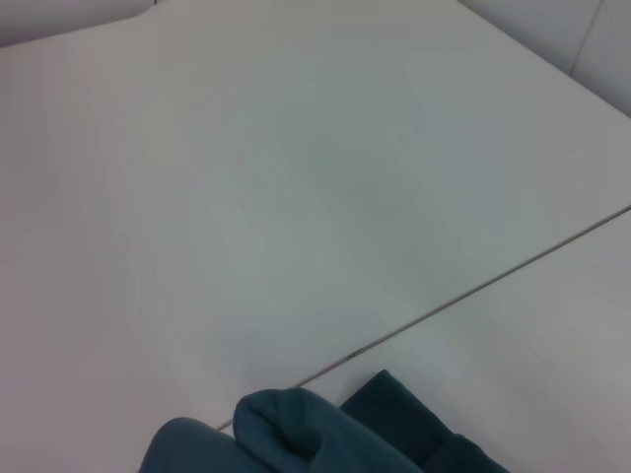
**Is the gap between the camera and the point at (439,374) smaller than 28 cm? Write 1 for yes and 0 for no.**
0

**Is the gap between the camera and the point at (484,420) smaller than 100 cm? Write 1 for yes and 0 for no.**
1

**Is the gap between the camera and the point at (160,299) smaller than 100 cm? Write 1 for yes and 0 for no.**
1

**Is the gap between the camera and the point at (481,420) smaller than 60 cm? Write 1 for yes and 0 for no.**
1

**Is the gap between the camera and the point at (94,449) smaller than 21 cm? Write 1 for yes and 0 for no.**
0

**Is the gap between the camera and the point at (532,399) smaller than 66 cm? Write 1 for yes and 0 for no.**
1

